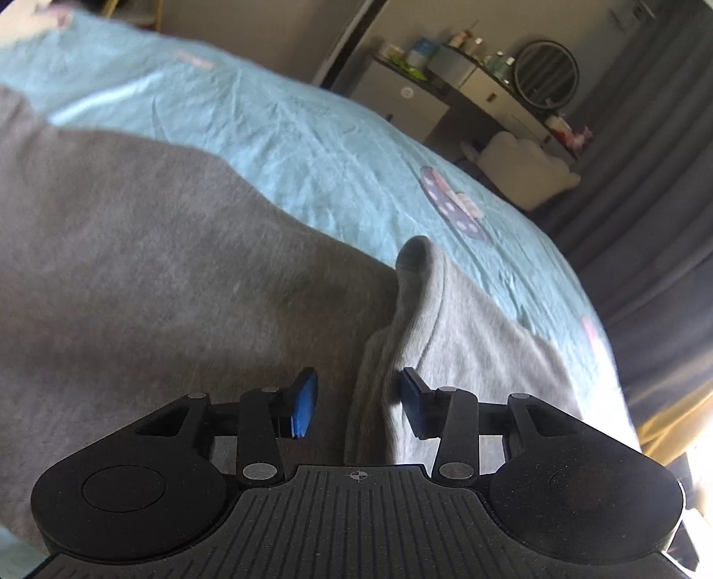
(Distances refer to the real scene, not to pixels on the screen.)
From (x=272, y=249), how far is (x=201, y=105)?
0.226 meters

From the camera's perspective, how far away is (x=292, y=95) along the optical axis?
0.414 m

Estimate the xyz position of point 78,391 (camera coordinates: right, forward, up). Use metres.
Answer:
(-0.115, 0.097, -0.039)

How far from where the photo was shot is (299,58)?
4.575 ft

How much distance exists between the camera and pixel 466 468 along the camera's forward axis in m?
0.062

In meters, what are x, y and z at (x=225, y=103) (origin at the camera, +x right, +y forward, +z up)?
(-0.146, 0.302, 0.210)

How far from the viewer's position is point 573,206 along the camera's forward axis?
141.3 centimetres

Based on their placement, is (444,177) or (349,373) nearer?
(349,373)

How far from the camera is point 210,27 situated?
3.924 ft

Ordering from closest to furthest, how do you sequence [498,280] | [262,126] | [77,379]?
[77,379], [262,126], [498,280]

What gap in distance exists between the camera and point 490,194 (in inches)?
23.84

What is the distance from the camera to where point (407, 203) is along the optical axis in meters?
0.382

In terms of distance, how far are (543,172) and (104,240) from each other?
1.482 meters

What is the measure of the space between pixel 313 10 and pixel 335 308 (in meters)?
1.769

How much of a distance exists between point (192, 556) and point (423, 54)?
1.812 meters

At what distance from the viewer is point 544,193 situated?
1305 mm

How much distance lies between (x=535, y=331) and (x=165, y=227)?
15.57 inches

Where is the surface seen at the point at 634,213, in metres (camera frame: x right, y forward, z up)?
(1.219, 1.076, 0.368)

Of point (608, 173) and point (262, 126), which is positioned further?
point (608, 173)

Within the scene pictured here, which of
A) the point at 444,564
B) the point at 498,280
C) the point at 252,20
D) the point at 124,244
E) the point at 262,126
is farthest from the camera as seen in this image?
the point at 252,20

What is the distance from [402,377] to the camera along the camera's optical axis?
136mm

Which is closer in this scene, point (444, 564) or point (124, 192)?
point (444, 564)

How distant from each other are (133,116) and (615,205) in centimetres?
171.7
